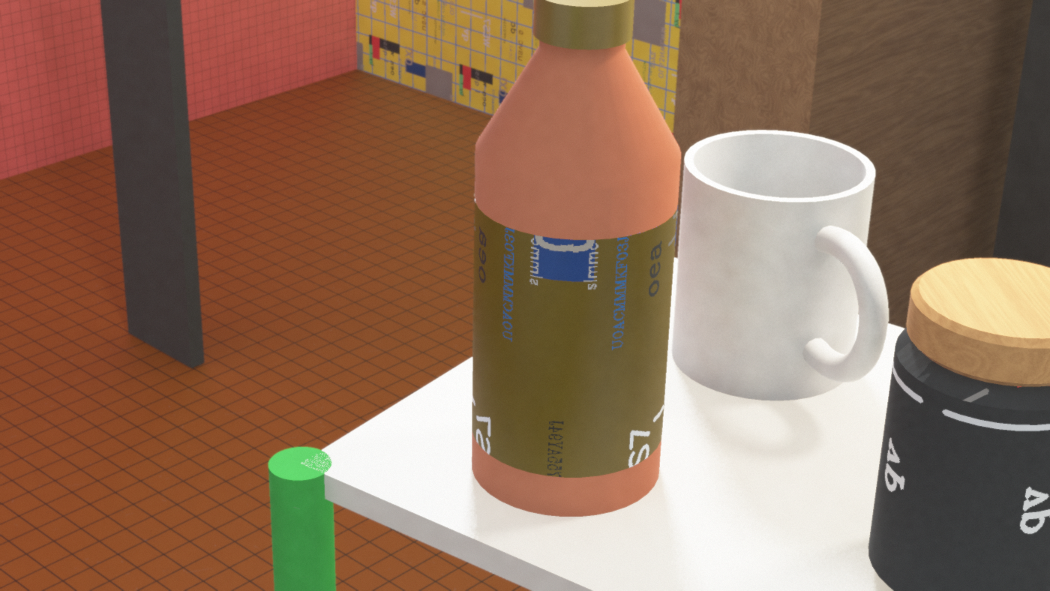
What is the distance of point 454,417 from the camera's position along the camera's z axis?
0.62 metres

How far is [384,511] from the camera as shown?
574mm

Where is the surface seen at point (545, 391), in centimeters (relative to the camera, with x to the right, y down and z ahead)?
(0.6, 3.0, 54.7)

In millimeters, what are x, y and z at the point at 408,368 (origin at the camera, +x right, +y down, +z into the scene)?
(-228, 143, 3419)

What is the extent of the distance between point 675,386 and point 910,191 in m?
1.84

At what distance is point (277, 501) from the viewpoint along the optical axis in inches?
23.16

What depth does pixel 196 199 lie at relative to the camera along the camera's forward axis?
4136 mm

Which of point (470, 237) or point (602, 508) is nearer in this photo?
point (602, 508)

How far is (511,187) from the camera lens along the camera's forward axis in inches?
20.59

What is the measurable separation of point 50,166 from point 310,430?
145.8 cm

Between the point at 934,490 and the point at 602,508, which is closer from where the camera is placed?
the point at 934,490

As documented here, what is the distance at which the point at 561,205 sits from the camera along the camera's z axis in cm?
51.8

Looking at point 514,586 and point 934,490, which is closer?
point 934,490

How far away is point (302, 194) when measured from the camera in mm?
4179

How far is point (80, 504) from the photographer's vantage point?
296.4 cm

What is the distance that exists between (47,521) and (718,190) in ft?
8.18

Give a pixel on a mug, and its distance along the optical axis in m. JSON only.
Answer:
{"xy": [776, 267], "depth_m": 0.614}

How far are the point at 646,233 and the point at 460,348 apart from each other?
9.767ft
